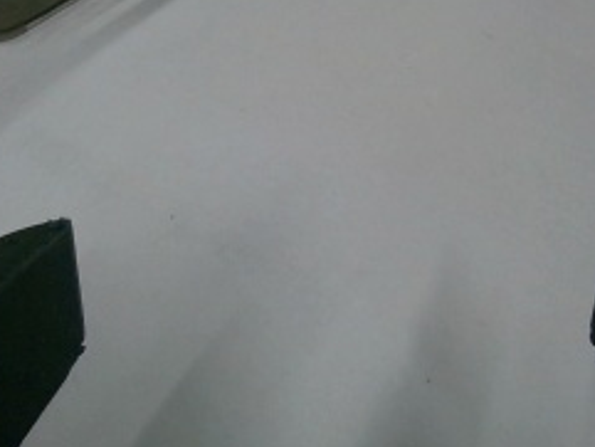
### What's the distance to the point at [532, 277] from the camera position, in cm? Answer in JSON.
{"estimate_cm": 15.7}

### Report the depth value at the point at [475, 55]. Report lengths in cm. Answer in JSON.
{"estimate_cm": 22.4}

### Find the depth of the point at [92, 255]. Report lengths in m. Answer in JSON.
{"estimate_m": 0.143}

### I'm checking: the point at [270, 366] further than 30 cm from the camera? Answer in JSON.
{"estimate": false}

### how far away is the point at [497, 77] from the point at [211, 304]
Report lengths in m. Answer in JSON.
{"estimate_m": 0.152}

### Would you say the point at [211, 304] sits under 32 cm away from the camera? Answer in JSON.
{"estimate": true}

